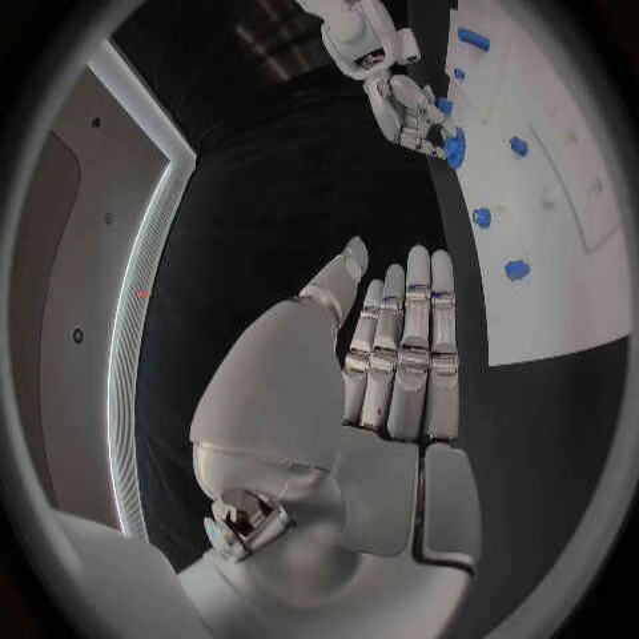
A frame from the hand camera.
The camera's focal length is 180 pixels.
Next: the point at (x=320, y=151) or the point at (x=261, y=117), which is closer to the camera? point at (x=320, y=151)
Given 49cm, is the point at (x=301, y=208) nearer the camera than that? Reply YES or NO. NO.
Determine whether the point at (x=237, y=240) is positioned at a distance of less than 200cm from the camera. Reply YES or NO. YES.
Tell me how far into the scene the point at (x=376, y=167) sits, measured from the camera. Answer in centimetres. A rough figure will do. 78
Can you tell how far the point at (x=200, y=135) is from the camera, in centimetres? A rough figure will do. 133
